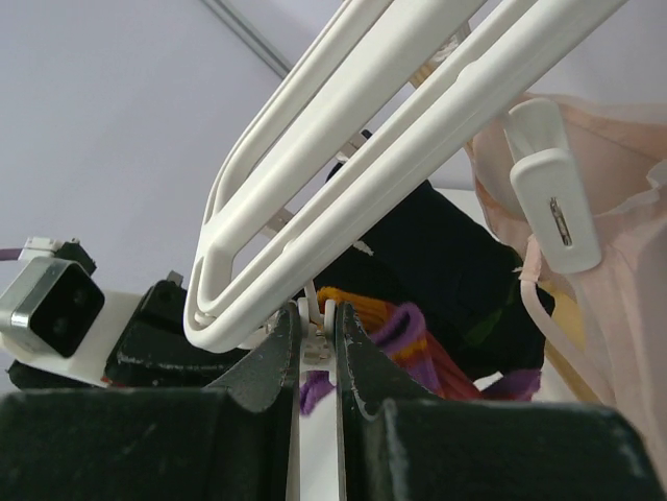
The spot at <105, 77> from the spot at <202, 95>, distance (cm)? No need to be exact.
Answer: 17 centimetres.
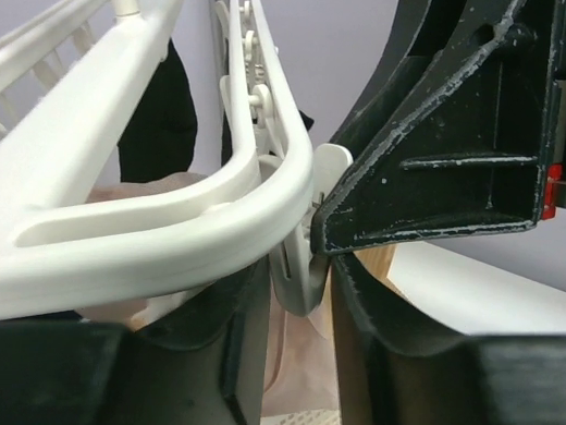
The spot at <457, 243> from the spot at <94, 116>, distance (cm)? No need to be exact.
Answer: 69 centimetres.
